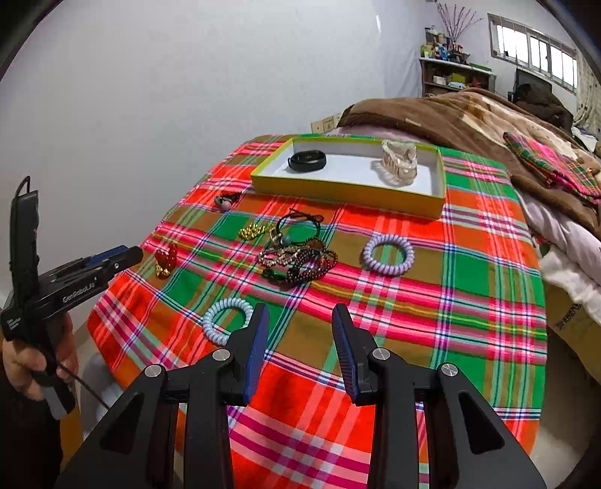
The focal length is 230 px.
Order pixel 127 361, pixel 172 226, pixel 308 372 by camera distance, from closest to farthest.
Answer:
1. pixel 308 372
2. pixel 127 361
3. pixel 172 226

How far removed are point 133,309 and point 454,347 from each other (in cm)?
36.3

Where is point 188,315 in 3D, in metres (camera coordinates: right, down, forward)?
(-0.119, 0.067, 0.223)

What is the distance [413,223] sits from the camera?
0.822ft

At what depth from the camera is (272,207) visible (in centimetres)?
32.4

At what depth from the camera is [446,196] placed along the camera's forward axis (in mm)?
273

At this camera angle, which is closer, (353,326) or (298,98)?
(353,326)

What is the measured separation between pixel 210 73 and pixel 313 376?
1.059 meters

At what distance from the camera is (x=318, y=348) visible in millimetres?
180

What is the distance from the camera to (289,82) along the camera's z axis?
3.074 feet

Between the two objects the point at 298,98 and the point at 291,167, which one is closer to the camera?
the point at 291,167

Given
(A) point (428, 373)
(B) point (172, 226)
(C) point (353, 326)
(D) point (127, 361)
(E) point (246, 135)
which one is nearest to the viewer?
(A) point (428, 373)

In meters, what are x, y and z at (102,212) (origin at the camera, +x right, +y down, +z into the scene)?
(-0.804, -0.166, 0.683)

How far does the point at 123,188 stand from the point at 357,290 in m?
0.960

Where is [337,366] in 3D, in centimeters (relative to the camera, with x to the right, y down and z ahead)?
(3.1, 9.0, 16.7)

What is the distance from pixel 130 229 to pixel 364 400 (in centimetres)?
107.7

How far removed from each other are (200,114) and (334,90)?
0.807 m

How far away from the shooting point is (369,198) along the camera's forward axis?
0.901ft

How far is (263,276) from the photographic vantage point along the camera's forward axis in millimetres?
244

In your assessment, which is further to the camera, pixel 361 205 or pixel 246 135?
pixel 246 135

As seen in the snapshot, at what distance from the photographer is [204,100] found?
0.751 metres

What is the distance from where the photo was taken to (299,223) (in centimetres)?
28.7

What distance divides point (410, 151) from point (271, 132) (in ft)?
3.047
